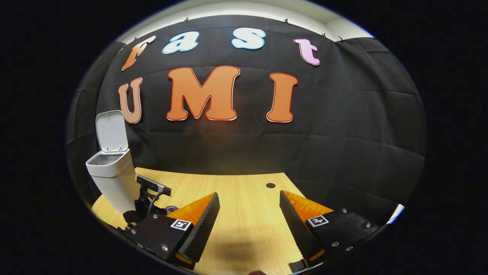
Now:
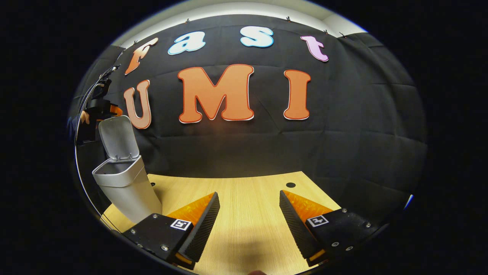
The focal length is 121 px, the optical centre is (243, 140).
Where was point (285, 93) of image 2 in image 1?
[269, 96]
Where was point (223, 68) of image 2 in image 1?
[211, 69]
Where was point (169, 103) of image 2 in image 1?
[158, 101]
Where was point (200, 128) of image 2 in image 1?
[186, 126]
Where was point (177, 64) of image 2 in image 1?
[169, 63]
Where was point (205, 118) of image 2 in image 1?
[190, 117]
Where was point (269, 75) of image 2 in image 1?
[255, 78]
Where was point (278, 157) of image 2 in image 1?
[259, 158]
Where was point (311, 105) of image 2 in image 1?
[296, 109]
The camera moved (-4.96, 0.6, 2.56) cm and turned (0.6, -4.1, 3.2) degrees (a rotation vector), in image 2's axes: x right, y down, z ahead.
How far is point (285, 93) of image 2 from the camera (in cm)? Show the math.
In image 1: (269, 96)
Lens distortion: too large to triangulate
Estimated depth: about 55.4 cm
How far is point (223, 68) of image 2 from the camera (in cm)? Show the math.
In image 1: (211, 69)
Lens distortion: too large to triangulate
Estimated depth: about 49.0 cm
